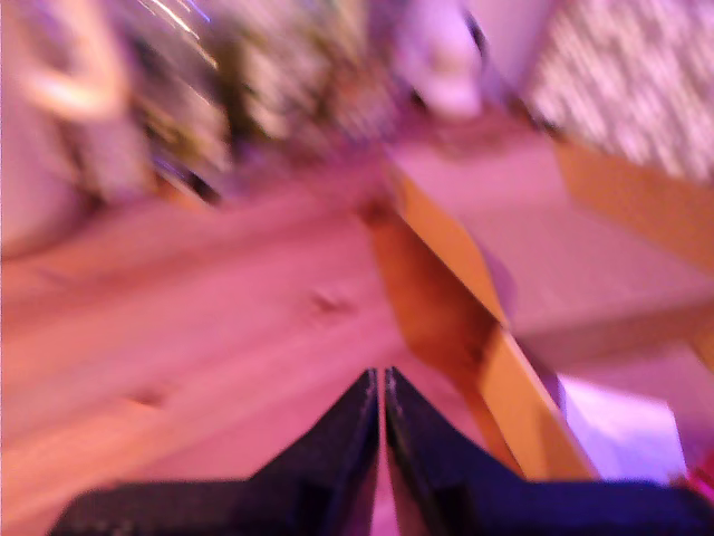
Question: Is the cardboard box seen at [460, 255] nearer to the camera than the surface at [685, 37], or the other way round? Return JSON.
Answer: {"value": "cardboard box seen at [460, 255]"}

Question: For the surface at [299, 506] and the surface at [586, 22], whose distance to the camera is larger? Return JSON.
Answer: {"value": "surface at [586, 22]"}

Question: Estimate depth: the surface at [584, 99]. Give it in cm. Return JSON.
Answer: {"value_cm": 61.2}

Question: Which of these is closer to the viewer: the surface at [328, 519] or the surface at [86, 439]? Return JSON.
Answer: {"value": "surface at [328, 519]"}

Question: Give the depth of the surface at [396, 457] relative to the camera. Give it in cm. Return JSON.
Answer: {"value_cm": 10.0}

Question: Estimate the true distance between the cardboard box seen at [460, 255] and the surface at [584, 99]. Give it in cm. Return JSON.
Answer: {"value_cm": 38.3}

